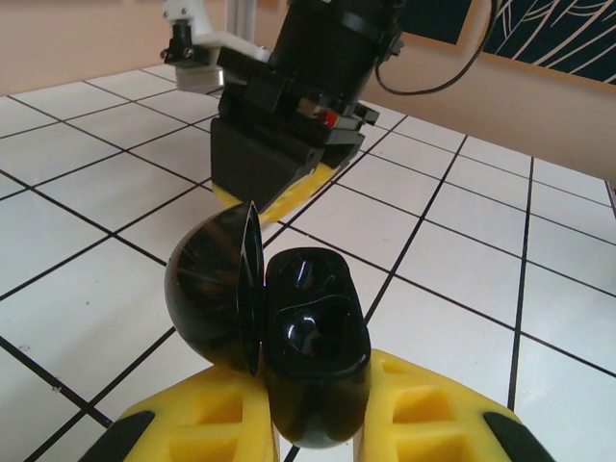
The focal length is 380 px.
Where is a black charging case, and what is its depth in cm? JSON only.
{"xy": [295, 312], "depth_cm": 7.7}
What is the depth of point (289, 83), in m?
0.18
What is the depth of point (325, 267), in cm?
9.3
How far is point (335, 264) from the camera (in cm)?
9.3
